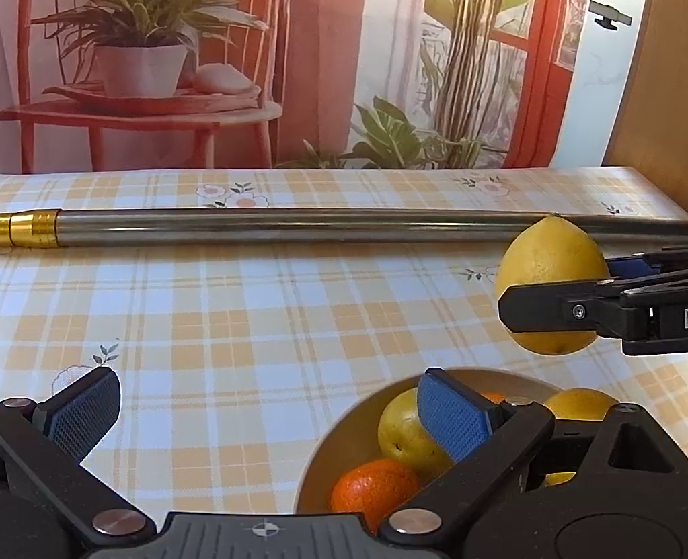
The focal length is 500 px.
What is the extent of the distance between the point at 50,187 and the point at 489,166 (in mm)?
686

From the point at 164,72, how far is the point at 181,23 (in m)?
0.081

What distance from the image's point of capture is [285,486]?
0.233 metres

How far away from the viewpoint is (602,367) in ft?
1.077

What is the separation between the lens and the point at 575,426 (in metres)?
0.096

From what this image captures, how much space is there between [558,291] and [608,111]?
4.079 feet

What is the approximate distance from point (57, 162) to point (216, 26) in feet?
1.147

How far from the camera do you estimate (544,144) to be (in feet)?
2.722

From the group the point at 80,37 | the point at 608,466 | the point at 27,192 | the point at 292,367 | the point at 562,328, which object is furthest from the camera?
the point at 80,37

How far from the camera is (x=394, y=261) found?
1.294ft

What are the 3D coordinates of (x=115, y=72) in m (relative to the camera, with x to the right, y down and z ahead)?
(-0.332, -0.308, 0.649)

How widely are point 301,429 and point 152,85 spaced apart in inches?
24.14

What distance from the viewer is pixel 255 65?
2.271 ft

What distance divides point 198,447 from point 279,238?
0.598 ft

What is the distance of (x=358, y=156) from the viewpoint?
32.25 inches

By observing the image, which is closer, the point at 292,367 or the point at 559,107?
the point at 292,367

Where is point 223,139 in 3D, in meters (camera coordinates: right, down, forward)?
(-0.185, -0.219, 0.752)

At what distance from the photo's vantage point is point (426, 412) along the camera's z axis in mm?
140

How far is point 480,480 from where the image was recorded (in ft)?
0.243

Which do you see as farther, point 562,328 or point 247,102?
point 247,102

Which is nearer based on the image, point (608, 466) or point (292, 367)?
point (608, 466)

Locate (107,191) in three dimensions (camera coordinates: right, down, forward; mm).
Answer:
(-217, -81, 426)

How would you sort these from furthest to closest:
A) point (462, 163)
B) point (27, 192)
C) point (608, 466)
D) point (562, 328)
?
point (462, 163) > point (27, 192) > point (562, 328) > point (608, 466)
